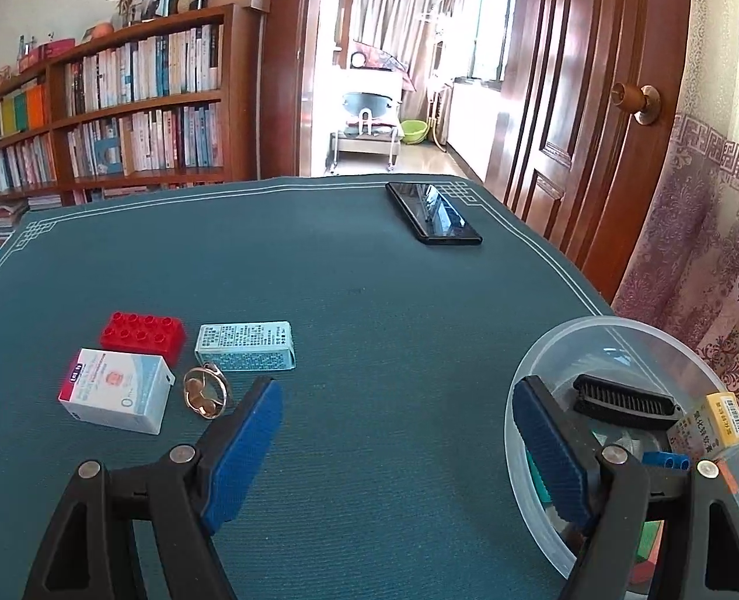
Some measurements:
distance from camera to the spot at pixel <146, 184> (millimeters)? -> 998 millimeters
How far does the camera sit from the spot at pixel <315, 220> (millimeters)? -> 404 millimeters
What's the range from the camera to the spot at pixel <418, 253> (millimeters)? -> 364 millimeters
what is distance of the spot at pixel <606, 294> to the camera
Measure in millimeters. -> 556 millimeters
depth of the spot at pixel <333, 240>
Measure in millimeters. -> 371 millimeters
